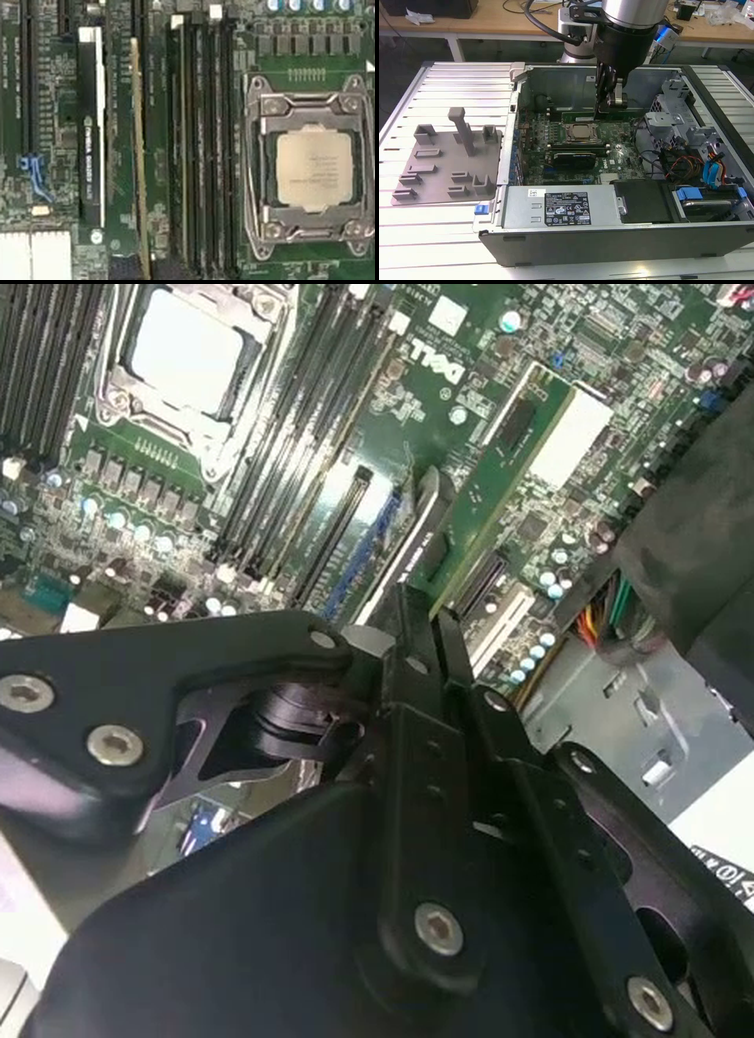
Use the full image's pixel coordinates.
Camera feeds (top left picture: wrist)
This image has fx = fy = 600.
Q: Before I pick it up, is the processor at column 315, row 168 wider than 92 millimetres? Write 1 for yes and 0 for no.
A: 0
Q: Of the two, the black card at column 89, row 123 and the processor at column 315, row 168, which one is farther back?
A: the processor
